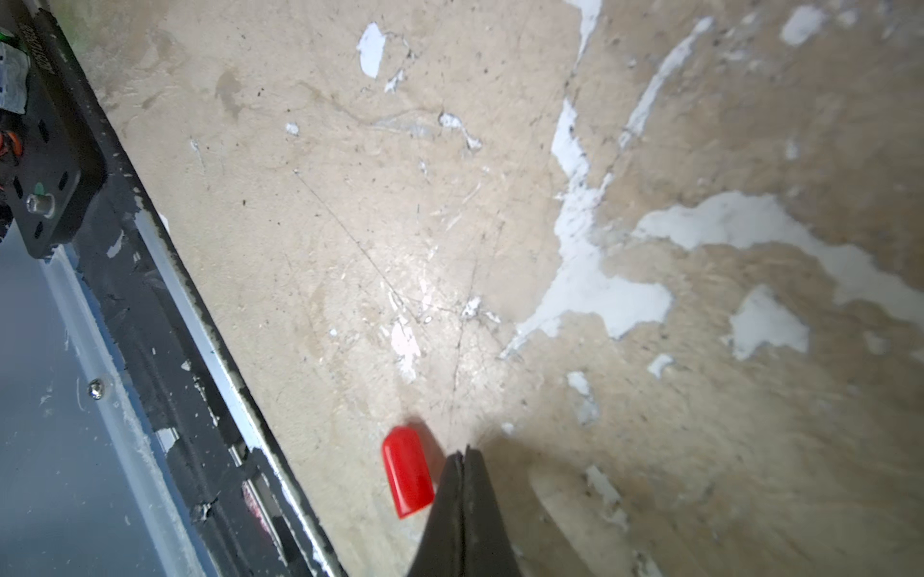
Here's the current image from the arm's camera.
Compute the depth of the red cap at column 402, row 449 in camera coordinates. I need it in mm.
106

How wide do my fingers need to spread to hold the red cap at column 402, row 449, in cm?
1.3

